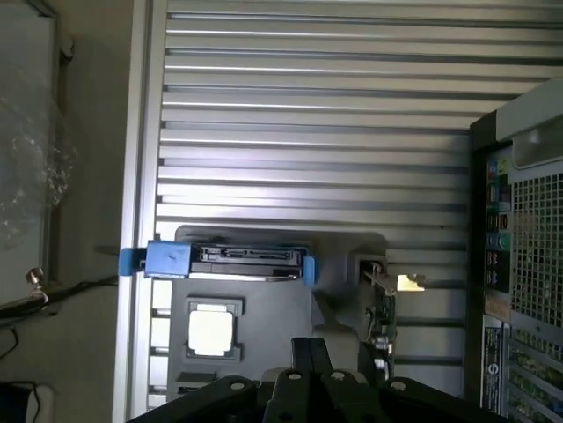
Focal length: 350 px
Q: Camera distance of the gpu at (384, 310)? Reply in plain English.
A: The depth of the gpu at (384, 310) is 29.5 cm.
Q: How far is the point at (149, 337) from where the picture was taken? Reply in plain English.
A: The point at (149, 337) lies at roughly 36.2 cm from the camera.
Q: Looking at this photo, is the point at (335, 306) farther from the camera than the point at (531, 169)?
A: Yep.
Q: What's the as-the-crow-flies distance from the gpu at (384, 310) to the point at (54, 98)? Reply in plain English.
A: As the crow flies, the gpu at (384, 310) to the point at (54, 98) is 124.7 cm.
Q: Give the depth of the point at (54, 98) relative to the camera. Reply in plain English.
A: The photo places the point at (54, 98) at a depth of 111.1 cm.
